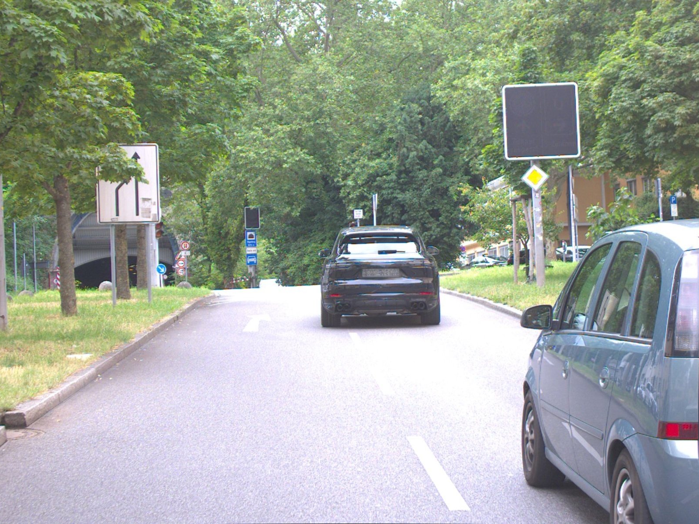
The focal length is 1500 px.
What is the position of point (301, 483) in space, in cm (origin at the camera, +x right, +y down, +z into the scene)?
(-30, 138, 936)

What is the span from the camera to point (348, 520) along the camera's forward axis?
8.17 meters

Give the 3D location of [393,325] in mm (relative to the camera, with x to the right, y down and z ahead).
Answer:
(753, 1078, 25420)

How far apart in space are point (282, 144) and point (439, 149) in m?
7.56

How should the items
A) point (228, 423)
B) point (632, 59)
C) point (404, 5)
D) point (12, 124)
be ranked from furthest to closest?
point (404, 5) → point (632, 59) → point (12, 124) → point (228, 423)

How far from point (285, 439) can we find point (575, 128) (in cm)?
2039

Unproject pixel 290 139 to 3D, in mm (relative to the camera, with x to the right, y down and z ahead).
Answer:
(-2738, -5664, 69651)

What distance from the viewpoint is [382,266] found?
2368cm

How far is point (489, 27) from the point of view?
228ft

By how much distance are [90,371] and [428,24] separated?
57.5 m

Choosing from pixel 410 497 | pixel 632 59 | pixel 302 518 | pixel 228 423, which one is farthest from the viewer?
pixel 632 59

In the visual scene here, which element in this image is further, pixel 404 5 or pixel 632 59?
pixel 404 5

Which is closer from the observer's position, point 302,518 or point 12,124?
point 302,518

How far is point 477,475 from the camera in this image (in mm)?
9705

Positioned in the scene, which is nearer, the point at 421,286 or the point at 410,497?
the point at 410,497

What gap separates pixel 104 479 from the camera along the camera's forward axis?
9.60 metres

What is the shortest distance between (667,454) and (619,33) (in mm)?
32833

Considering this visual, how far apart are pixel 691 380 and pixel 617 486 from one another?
46.9 inches

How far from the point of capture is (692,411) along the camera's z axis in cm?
563

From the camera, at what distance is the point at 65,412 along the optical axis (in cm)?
1312

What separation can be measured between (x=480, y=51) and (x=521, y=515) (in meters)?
63.1

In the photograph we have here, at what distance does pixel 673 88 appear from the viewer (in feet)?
99.1

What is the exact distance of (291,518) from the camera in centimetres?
824
